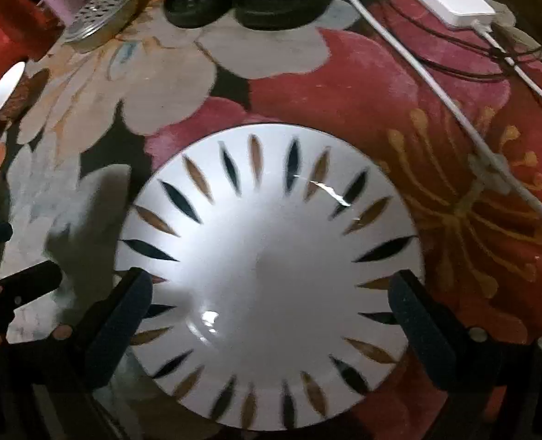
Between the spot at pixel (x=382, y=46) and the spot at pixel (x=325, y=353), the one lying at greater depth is the spot at pixel (x=382, y=46).
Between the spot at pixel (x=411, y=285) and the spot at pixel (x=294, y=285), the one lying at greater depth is the spot at pixel (x=294, y=285).
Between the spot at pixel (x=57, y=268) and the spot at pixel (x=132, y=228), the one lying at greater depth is the spot at pixel (x=132, y=228).
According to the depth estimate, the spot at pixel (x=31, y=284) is 113 mm from the camera.
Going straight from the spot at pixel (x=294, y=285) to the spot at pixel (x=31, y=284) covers 162 mm.
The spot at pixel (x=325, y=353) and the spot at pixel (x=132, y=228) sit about 155 mm from each other.
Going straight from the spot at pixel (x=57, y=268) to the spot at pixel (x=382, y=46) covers 321 mm.
